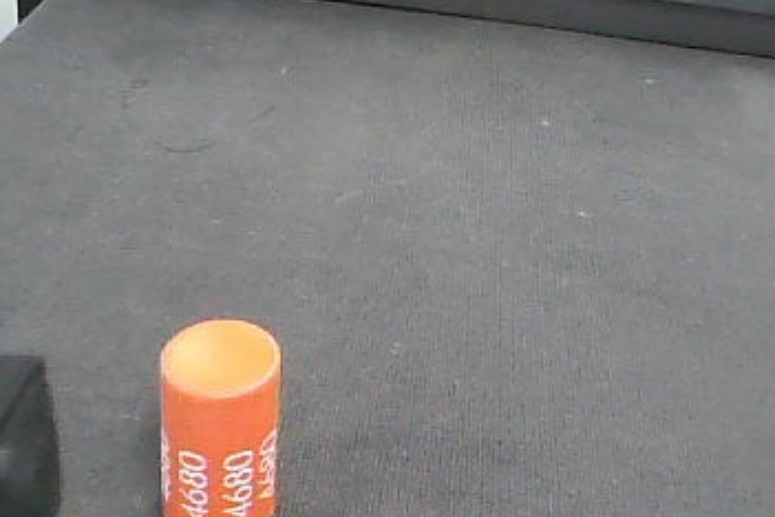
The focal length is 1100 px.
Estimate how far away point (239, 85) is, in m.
0.77
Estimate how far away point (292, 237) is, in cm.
61.9
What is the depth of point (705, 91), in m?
0.85
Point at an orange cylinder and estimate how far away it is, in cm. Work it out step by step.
Location: (221, 365)
Opposite edges: (162, 433), (277, 433)
Size in pixels = 277 − 162 = 115 px
Actual size ≈ 4.2 cm
Distance = focal length × actual size / size in pixels = 1100 × 4.2 / 115 = 40.2 cm
